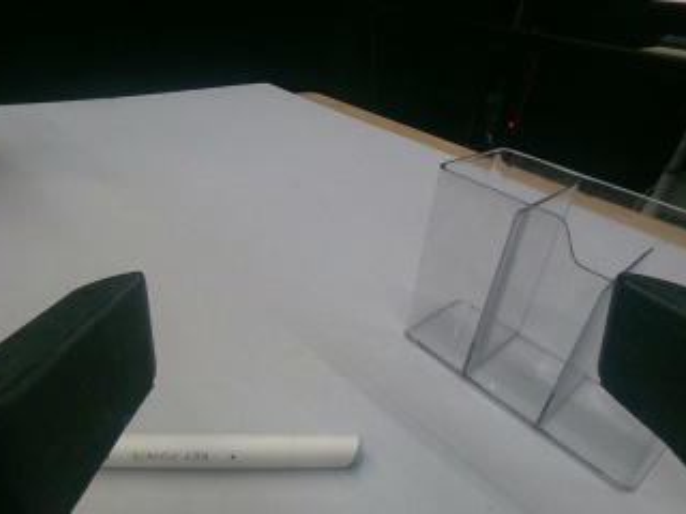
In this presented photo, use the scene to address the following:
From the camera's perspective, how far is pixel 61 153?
428 millimetres

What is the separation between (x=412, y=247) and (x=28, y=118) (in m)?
0.449

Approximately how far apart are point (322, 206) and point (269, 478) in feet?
0.827

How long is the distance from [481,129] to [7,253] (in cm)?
206.5

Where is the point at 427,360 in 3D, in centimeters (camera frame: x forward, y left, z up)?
(25.2, -4.5, -5.6)

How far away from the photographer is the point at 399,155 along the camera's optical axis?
53.0 cm

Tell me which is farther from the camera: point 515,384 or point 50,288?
point 50,288

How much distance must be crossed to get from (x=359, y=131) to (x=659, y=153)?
1615 millimetres

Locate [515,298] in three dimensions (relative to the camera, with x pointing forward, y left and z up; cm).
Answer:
(20.3, -7.4, -1.8)

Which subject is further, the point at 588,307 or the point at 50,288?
the point at 50,288

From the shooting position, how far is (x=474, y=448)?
207 millimetres

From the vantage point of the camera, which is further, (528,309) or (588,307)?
(528,309)

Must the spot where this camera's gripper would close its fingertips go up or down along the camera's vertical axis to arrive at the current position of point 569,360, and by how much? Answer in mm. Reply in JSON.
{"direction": "down", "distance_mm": 36}

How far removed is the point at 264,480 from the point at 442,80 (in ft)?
5.280

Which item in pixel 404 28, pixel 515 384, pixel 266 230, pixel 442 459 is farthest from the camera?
pixel 404 28

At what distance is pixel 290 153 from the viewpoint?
1.644ft

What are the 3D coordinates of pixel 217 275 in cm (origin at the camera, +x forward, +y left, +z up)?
(29.5, 8.0, -1.2)

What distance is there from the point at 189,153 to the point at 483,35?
116.4 centimetres

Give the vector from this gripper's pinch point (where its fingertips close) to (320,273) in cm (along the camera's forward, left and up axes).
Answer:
(19.8, 2.0, -0.4)

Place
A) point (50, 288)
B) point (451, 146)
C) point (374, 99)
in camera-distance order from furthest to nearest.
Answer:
1. point (374, 99)
2. point (451, 146)
3. point (50, 288)

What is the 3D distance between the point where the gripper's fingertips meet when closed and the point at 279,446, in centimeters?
10.2

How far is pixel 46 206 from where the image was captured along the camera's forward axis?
341 mm

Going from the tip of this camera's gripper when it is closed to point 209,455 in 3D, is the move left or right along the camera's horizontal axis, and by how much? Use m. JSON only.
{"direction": "left", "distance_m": 0.056}

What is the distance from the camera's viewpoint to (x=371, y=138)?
22.45 inches

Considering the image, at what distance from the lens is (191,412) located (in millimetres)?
204

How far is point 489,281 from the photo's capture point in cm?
21.1

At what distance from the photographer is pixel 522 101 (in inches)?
83.74
